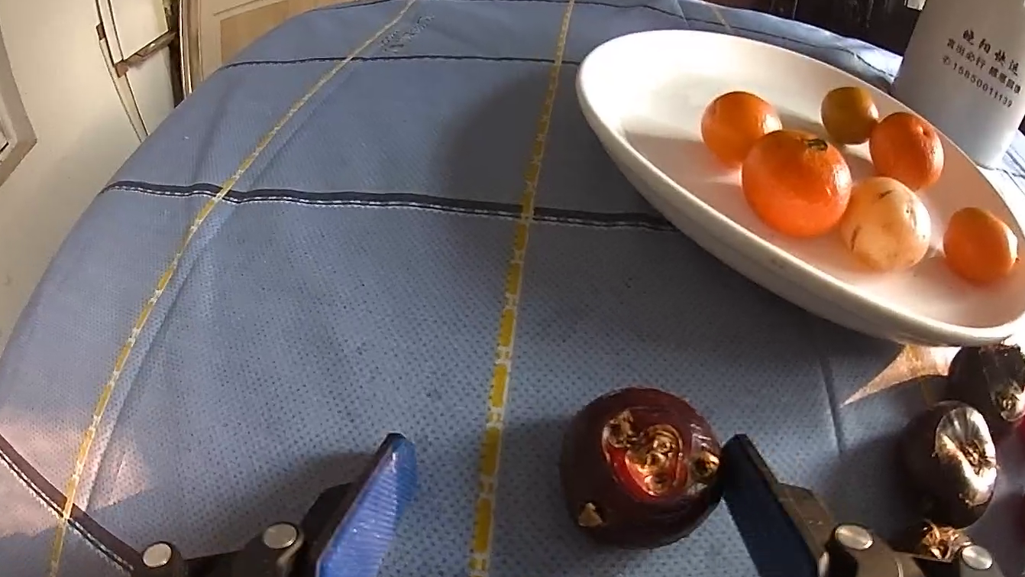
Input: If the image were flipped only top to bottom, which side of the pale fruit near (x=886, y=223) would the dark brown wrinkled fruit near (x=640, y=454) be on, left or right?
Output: Left.
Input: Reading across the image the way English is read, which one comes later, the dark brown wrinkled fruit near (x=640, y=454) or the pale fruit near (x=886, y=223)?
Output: The pale fruit.
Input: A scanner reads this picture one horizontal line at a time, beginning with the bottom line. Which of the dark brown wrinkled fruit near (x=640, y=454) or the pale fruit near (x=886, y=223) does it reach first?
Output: The dark brown wrinkled fruit.
